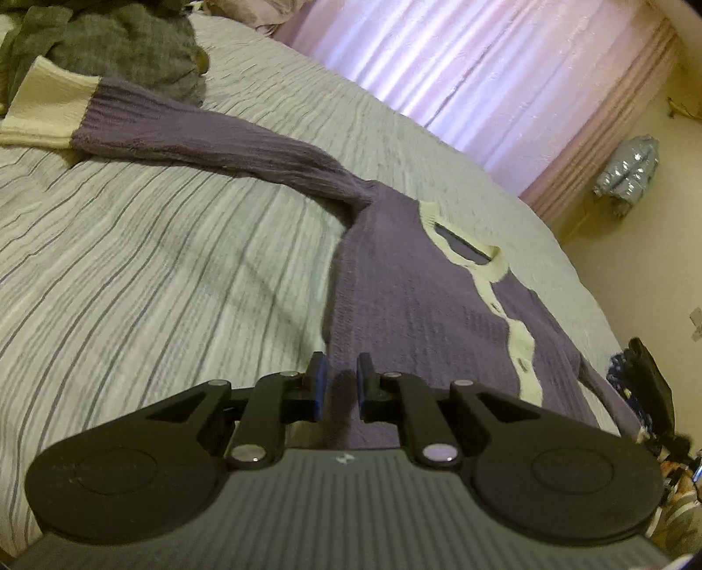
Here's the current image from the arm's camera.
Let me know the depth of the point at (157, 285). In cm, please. 16.1
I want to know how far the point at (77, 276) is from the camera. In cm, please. 13.0
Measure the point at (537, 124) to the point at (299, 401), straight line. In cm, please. 214.7
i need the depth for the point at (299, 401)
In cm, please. 9.1
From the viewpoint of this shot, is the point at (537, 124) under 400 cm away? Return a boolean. True
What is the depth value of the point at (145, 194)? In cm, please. 19.3
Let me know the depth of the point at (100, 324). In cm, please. 12.3
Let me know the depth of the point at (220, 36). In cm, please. 63.5
